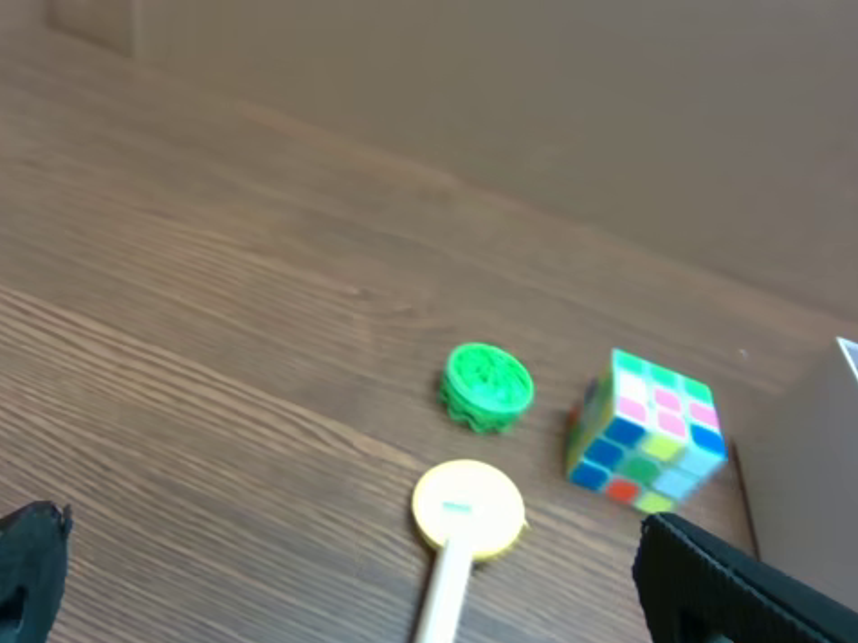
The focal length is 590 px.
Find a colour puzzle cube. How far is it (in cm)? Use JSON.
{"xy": [648, 443], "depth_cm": 28.9}
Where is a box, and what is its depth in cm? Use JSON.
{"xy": [835, 447], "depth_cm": 28.6}
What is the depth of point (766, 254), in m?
0.556
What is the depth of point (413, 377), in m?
0.356
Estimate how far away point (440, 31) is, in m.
0.530
